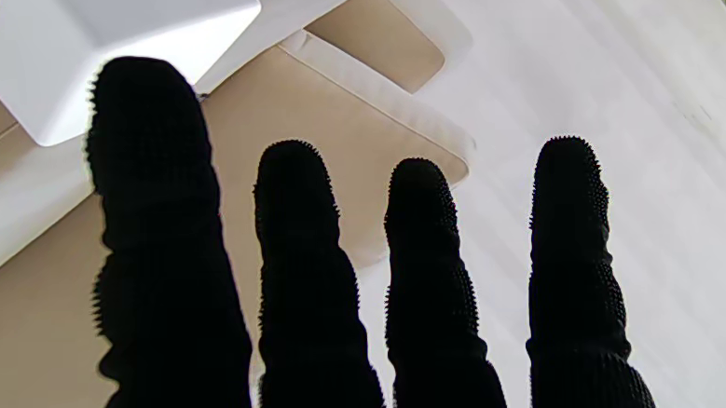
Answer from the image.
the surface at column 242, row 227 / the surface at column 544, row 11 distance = 42.5 centimetres
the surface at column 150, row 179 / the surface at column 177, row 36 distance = 8.0 centimetres
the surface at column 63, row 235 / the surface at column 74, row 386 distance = 11.6 centimetres
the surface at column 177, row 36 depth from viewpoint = 14.7 centimetres
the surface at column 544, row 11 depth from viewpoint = 57.4 centimetres
